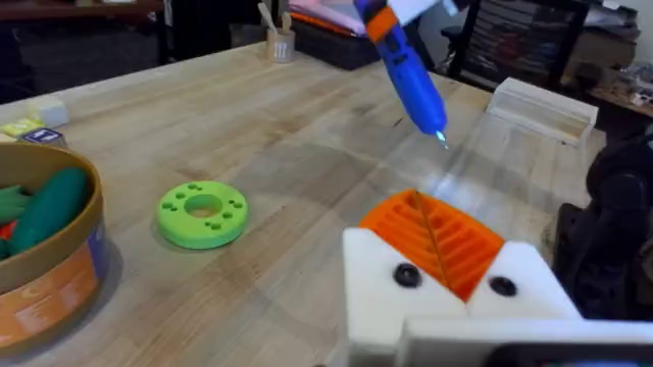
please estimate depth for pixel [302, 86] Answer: 72.7 cm
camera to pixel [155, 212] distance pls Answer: 39.0 cm
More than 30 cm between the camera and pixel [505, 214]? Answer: yes
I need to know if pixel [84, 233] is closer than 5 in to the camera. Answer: no
